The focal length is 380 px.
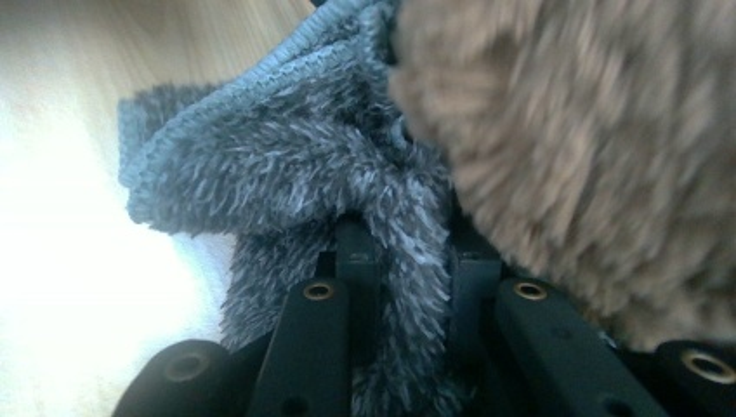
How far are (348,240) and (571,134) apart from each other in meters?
0.05

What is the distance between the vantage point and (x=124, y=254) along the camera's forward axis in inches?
5.33

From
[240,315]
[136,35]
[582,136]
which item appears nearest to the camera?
[582,136]

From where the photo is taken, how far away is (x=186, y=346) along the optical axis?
60 mm

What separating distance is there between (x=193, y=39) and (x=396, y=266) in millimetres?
135

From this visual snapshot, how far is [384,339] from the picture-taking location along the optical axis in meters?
0.08

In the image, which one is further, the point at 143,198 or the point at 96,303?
the point at 96,303

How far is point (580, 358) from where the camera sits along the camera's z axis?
0.177 feet

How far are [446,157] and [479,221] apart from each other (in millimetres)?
16

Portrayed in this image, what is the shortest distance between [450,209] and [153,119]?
0.08 metres

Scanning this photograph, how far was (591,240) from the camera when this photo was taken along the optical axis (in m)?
0.08

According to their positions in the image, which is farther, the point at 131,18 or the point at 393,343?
the point at 131,18

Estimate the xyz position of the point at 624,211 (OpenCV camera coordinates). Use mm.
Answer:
(51, 1, 74)

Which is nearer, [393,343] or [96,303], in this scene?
[393,343]

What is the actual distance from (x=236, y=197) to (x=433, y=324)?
0.05 m

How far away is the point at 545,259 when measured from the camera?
0.08 m

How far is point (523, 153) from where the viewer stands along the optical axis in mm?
78

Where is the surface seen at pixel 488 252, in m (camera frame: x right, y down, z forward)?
(0.025, 0.009, 0.079)

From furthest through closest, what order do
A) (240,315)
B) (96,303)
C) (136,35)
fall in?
(136,35), (96,303), (240,315)

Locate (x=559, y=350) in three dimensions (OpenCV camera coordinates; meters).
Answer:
(0.029, 0.021, 0.056)

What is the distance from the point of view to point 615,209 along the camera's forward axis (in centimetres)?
7.4

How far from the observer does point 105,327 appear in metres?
0.13

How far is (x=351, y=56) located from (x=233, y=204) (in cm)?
4.6
